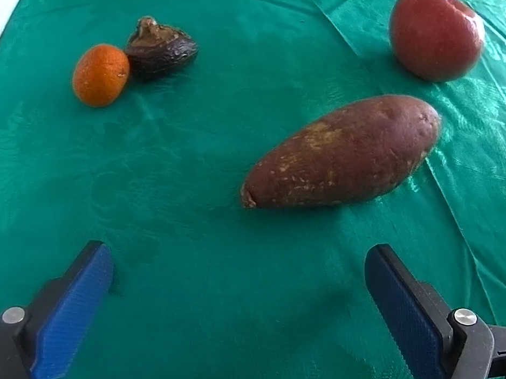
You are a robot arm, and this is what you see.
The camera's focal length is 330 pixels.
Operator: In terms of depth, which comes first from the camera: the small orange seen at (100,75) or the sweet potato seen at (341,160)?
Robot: The sweet potato
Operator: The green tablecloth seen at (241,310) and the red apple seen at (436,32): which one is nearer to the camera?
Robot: The green tablecloth
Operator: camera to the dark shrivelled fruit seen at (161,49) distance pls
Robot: 15.9cm
